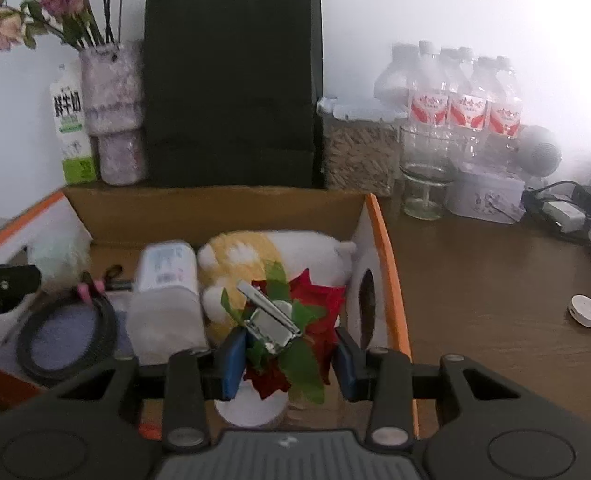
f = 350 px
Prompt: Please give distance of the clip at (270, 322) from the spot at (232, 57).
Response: 15 inches.

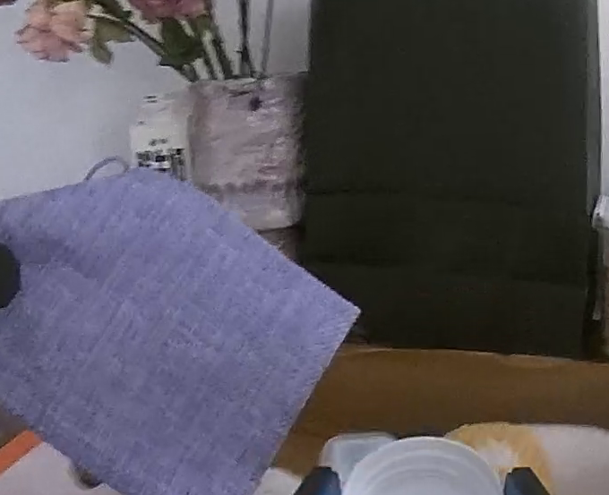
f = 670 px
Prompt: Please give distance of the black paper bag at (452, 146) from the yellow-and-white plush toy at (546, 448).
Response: 11 inches.

